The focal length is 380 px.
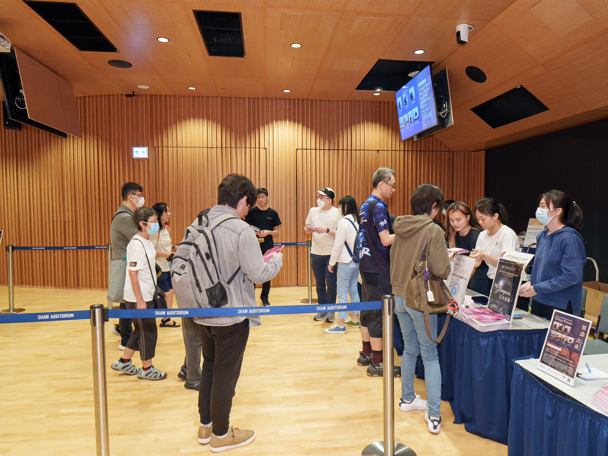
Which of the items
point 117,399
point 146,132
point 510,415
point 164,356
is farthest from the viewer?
point 146,132

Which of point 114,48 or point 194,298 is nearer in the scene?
point 194,298

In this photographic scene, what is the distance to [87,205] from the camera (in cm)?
771

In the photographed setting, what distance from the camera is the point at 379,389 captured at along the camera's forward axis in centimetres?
326

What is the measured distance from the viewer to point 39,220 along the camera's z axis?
7.80 m

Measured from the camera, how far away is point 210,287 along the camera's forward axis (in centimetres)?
227

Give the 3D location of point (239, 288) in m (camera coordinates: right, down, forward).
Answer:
(-0.39, 0.37, 2.35)

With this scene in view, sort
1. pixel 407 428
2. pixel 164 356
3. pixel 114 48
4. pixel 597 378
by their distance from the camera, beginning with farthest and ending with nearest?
pixel 114 48, pixel 164 356, pixel 407 428, pixel 597 378

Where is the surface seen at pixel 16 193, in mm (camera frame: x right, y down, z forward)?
(-5754, -695, 7824)

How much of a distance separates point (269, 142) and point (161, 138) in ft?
6.92

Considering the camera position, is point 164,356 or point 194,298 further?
point 164,356

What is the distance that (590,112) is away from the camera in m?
4.72

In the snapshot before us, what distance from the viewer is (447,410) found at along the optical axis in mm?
2895

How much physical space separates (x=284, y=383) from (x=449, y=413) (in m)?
1.40

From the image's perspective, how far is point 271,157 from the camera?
7.75 m

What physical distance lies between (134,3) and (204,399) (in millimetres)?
4085

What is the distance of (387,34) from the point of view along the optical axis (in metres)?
4.83

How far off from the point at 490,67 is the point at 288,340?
4473 millimetres

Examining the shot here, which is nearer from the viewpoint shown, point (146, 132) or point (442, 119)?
point (442, 119)

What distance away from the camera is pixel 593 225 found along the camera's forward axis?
16.7ft

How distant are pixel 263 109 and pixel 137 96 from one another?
243 cm

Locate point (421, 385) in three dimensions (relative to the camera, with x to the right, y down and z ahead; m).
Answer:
(1.05, 1.40, 3.34)

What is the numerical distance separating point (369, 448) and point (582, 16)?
429 centimetres
